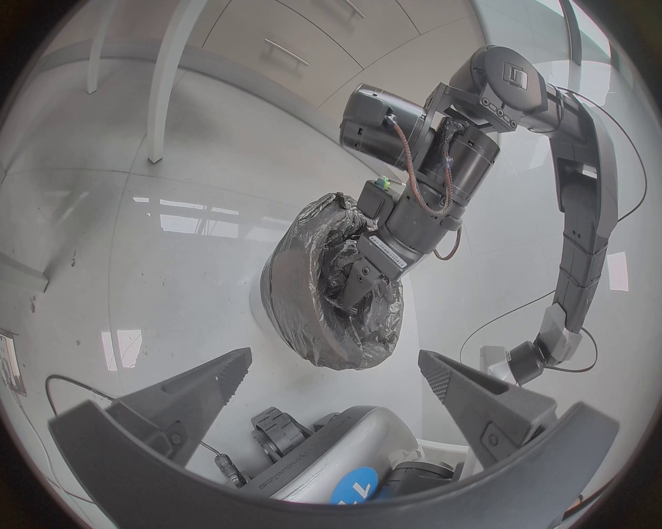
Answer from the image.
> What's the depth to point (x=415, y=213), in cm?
About 14.0 centimeters from the camera.
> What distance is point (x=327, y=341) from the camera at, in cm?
It's about 18.1 centimeters away.
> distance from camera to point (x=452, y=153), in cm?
Approximately 10.6 centimeters.
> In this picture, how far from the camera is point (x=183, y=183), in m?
The camera is 0.297 meters from point (x=183, y=183).
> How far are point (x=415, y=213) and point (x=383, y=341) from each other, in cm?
About 20.5 centimeters apart.
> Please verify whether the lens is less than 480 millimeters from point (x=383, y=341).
yes
